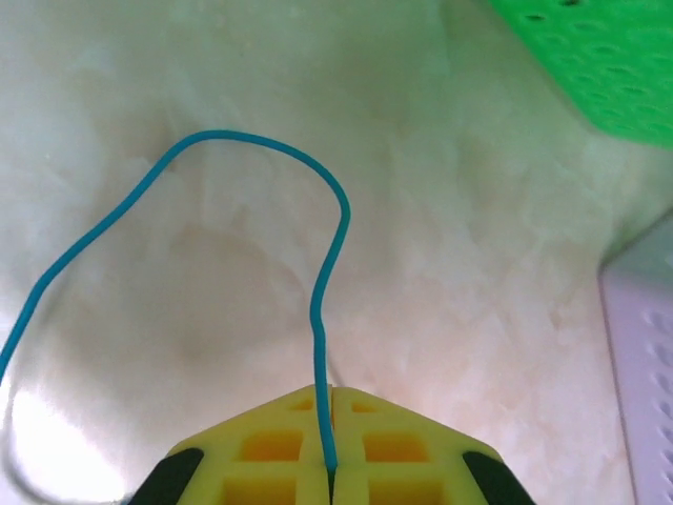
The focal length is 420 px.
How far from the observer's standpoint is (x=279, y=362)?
0.110m

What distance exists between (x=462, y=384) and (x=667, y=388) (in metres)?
0.082

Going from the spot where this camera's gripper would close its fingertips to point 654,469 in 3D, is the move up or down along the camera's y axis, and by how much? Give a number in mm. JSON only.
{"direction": "down", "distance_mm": 62}

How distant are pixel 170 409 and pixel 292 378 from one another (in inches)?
1.24

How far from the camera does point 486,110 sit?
0.118 m

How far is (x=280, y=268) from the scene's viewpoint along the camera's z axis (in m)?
0.104

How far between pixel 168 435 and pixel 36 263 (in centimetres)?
5.1

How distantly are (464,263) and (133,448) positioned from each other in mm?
104

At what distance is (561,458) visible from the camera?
17.6 cm

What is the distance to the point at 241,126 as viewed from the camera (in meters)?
0.092

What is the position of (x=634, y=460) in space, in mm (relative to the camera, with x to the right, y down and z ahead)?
(146, 98, 196)

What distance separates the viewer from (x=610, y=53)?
0.288ft

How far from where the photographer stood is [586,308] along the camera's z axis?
159mm

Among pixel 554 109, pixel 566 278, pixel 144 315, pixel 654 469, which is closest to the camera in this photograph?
pixel 144 315

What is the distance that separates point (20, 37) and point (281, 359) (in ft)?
0.285

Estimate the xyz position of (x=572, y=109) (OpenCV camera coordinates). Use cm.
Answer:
(7.8, -4.7, 13.2)

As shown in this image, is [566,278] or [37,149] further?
[566,278]

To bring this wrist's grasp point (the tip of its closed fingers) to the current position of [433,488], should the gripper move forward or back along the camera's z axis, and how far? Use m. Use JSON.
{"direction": "back", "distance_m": 0.035}

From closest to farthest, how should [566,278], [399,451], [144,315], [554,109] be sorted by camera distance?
[399,451] → [144,315] → [554,109] → [566,278]

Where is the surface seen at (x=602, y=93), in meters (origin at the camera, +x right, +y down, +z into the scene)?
(0.072, -0.043, 0.107)

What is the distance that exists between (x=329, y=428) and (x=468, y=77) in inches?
3.83

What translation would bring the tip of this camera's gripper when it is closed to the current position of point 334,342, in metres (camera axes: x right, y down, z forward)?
(0.001, -0.010, 0.022)

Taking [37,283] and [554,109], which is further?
[554,109]

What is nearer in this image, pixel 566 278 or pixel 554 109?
pixel 554 109

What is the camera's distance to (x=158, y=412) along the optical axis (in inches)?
3.91

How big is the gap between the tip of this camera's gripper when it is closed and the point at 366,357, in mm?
29

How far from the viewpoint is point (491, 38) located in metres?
0.113
